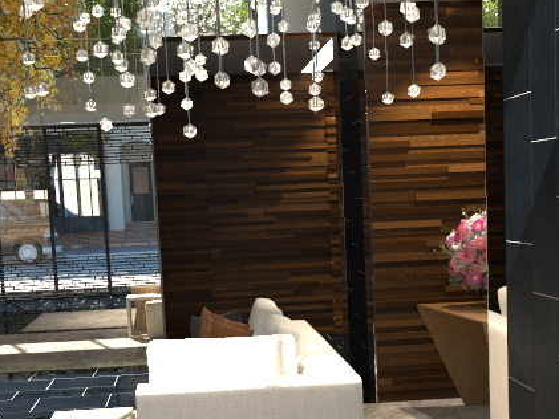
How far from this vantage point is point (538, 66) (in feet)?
13.7

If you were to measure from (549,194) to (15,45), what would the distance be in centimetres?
525

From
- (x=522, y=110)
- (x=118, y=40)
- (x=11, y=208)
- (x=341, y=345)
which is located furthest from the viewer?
(x=341, y=345)

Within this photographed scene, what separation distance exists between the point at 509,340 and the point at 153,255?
5.15 meters

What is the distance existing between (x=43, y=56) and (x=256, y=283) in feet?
15.1

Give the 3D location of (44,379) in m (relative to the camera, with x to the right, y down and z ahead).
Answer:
(-1.92, 1.40, 9.32)

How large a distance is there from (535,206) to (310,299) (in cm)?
826

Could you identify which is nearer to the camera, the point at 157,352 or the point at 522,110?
the point at 522,110

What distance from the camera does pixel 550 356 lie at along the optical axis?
408 cm

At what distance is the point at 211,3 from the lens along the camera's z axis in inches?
370

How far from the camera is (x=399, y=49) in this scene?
8.14 metres

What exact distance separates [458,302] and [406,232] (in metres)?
0.68

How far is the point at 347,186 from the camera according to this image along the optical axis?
9.24 m

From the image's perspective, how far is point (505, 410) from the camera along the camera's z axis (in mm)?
4708

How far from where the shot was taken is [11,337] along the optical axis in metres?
9.29

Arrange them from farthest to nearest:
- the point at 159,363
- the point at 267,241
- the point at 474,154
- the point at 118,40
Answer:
the point at 267,241 > the point at 474,154 > the point at 159,363 > the point at 118,40

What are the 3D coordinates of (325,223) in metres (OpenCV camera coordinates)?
(0.50, 0.16, 12.41)

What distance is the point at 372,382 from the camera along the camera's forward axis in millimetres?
8306

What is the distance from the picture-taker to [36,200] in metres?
9.31

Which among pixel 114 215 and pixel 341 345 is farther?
pixel 341 345

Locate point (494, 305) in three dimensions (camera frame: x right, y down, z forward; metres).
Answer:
(0.92, 0.41, 4.84)

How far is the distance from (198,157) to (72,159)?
3.11 metres

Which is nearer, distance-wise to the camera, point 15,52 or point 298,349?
point 298,349
